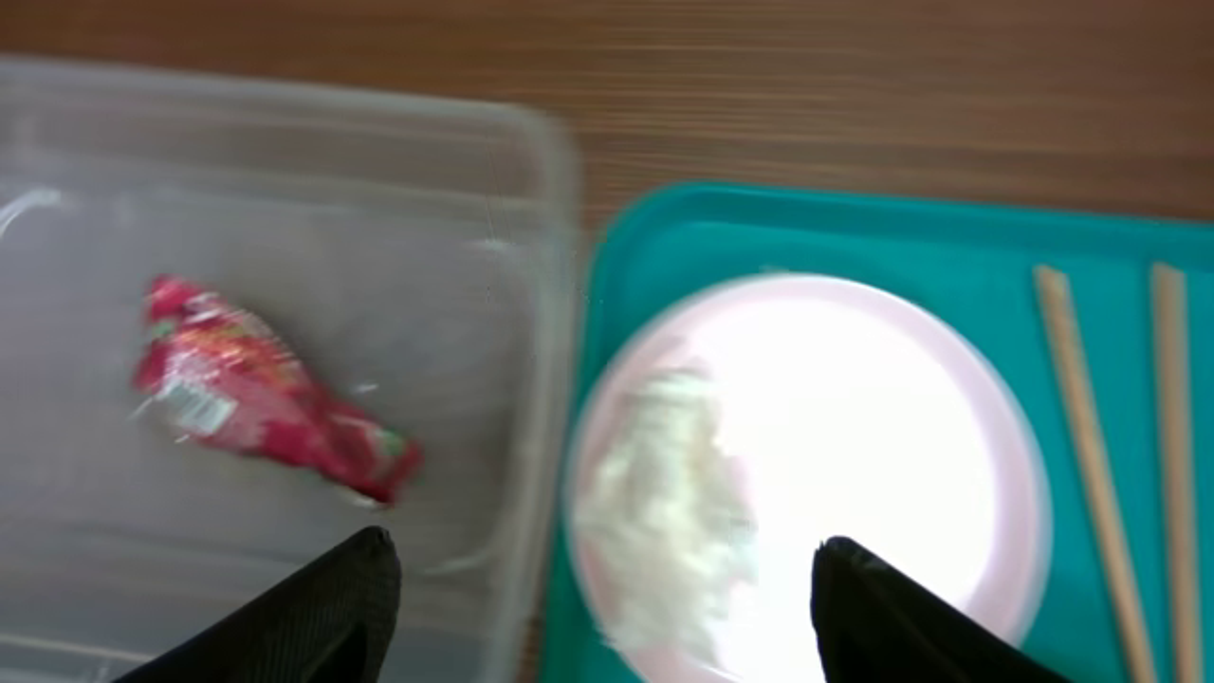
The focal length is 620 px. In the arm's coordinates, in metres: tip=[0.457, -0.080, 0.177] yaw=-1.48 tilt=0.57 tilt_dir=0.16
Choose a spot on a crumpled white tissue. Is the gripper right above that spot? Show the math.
Crumpled white tissue: at (653, 473)
Spot straight below the gripper: (623, 470)
Offset right in the picture ≈ 0.012 m
Offset up in the picture ≈ -0.002 m
Picture right, in the arm's axes = (cos(yaw), sin(yaw)) = (cos(-1.48), sin(-1.48)) = (0.091, -0.996)
Picture up, in the arm's axes = (-sin(yaw), cos(yaw)) = (0.996, 0.091)
Move = offset right × picture right + offset up × picture up = 0.012 × (0.091, -0.996) + (-0.002) × (0.996, 0.091) = (-0.001, -0.012) m
Goal = tip + move = (0.457, -0.080) + (-0.001, -0.012) = (0.456, -0.092) m
Length of the move = √((-0.001)² + (-0.012)²) = 0.012 m
Lined up (within 0.02 m)? 0.012 < 0.02, so yes
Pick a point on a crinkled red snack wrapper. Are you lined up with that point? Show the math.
Crinkled red snack wrapper: at (266, 395)
Spot straight below the gripper: (623, 470)
Offset right in the picture ≈ -0.145 m
Offset up in the picture ≈ 0.029 m
Picture right, in the arm's axes = (cos(yaw), sin(yaw)) = (cos(-1.48), sin(-1.48)) = (0.091, -0.996)
Picture up, in the arm's axes = (-sin(yaw), cos(yaw)) = (0.996, 0.091)
Move = offset right × picture right + offset up × picture up = -0.145 × (0.091, -0.996) + 0.029 × (0.996, 0.091) = (0.016, 0.147) m
Goal = tip + move = (0.457, -0.080) + (0.016, 0.147) = (0.473, 0.067) m
Length of the move = √(0.016² + 0.147²) = 0.148 m
Lined up (within 0.02 m)? 0.148 ≥ 0.02, so no
